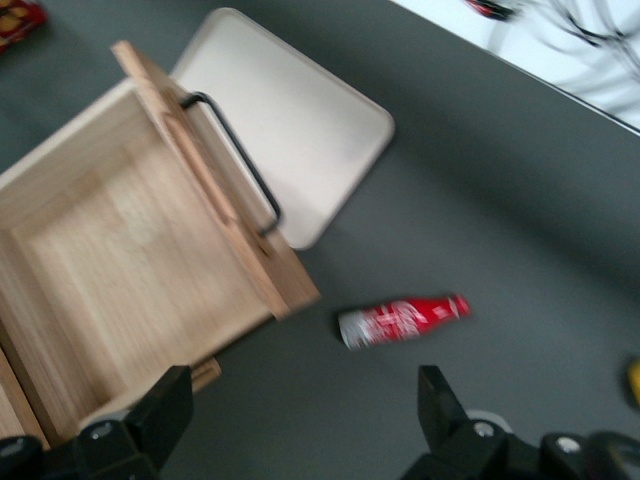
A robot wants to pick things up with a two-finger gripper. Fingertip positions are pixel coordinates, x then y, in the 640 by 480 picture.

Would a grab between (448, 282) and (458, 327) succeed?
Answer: No

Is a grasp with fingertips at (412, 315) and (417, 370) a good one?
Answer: No

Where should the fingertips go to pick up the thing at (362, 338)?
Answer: [[397, 294], [409, 339]]

